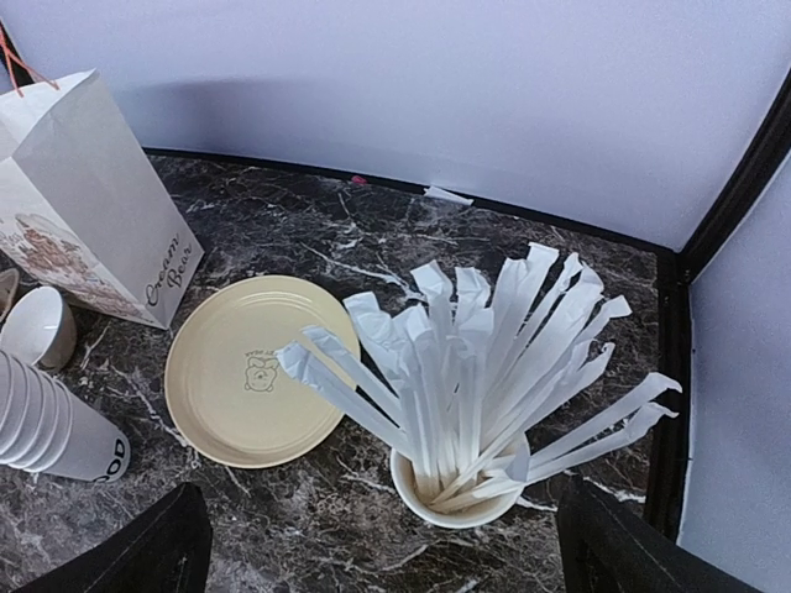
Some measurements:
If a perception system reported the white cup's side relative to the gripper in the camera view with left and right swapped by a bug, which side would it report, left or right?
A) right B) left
B
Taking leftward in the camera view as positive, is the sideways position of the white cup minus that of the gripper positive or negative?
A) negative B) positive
A
